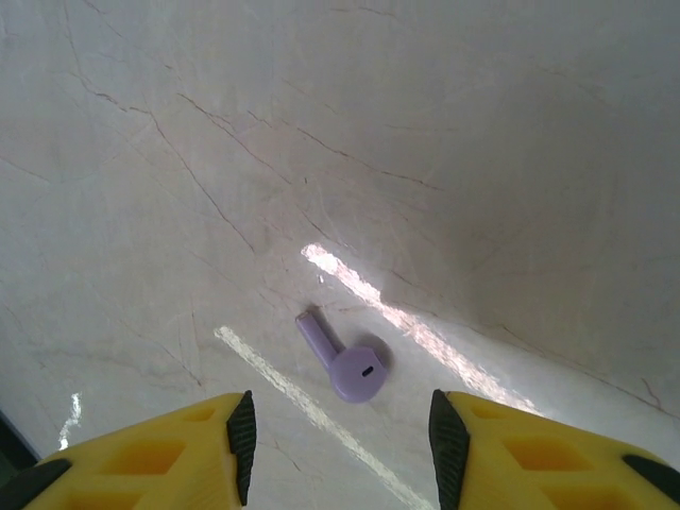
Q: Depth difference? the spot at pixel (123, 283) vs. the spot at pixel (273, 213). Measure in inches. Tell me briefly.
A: Estimated 1.7 inches.
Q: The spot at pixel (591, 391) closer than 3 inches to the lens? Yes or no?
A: No.
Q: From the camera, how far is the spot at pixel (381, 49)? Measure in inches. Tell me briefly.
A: Roughly 4.0 inches from the viewpoint.
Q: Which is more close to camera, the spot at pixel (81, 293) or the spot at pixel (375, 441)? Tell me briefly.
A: The spot at pixel (375, 441), by the look of it.
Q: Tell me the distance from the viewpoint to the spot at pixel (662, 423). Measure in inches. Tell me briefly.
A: Roughly 3.7 inches.
